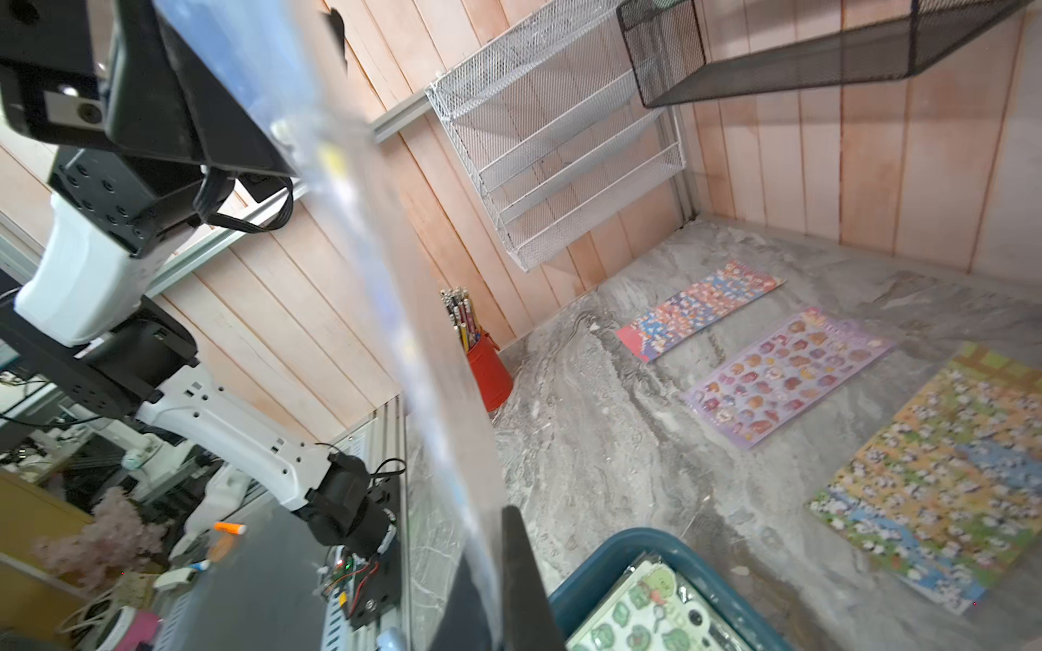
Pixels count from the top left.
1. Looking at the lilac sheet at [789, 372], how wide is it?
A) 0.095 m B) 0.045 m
A
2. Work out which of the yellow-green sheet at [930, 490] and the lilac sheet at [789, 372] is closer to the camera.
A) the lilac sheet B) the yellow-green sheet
B
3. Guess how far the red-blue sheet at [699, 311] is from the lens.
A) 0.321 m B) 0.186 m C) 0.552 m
C
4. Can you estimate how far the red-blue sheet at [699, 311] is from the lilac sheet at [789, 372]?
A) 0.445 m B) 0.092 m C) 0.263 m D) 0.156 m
D
